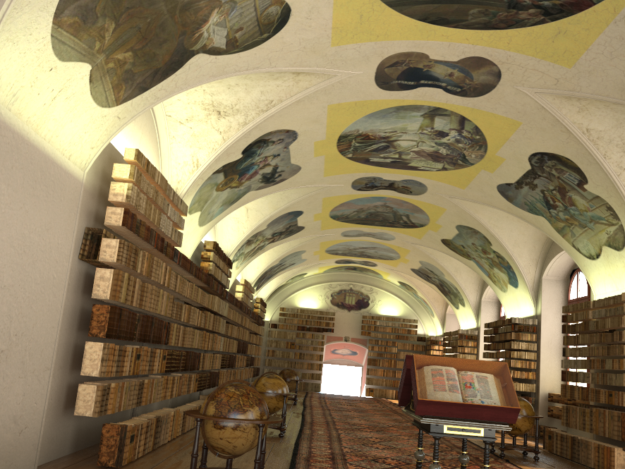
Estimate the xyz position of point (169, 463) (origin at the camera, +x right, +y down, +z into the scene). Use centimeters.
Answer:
(-225, 360, 985)

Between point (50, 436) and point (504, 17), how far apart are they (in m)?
9.47

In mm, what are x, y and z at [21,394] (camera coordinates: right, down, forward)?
(-3635, 2003, 7880)

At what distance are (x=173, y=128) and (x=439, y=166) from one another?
771cm

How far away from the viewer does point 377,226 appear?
26.0m

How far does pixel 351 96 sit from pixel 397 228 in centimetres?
1301

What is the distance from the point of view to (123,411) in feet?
41.2

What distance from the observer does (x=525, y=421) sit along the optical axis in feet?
46.7

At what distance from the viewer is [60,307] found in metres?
8.82

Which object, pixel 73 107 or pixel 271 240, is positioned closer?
pixel 73 107

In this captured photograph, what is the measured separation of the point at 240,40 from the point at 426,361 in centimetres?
566

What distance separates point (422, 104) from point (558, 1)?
15.1 ft

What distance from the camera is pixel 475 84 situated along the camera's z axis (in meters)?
12.5

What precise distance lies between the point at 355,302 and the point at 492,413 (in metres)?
31.4

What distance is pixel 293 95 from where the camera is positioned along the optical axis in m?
12.7

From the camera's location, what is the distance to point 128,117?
9621mm

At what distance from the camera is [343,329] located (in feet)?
126

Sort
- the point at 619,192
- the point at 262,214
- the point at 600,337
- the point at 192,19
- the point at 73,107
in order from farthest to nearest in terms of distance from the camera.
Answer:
1. the point at 262,214
2. the point at 600,337
3. the point at 619,192
4. the point at 192,19
5. the point at 73,107

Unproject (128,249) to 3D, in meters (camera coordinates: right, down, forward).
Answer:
(-2.87, 0.23, 9.85)

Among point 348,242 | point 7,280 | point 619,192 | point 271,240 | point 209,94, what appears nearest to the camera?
point 7,280

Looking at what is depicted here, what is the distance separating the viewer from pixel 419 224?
79.1 ft

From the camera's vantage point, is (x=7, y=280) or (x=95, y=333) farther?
(x=95, y=333)

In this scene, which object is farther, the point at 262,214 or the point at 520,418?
the point at 262,214
